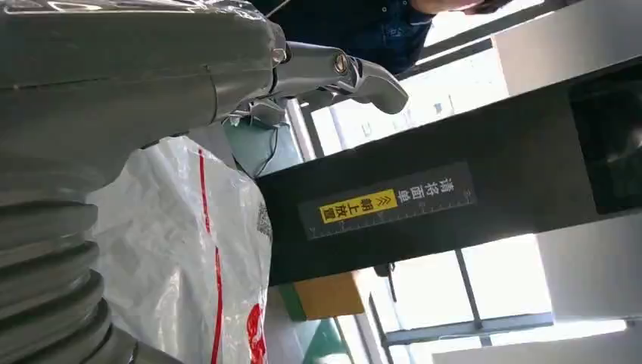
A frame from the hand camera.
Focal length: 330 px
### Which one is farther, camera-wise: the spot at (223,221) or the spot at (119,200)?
The spot at (223,221).

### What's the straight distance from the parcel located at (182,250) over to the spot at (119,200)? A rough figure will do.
0.06 m.

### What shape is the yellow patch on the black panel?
The yellow patch is a rectangle.

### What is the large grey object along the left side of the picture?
A robot hand

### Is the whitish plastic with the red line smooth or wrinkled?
Wrinkled

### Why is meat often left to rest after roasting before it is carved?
Resting helps the meat hold on to its juices when it is cut.

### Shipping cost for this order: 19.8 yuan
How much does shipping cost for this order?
Shipping costs 19.8 yuan.

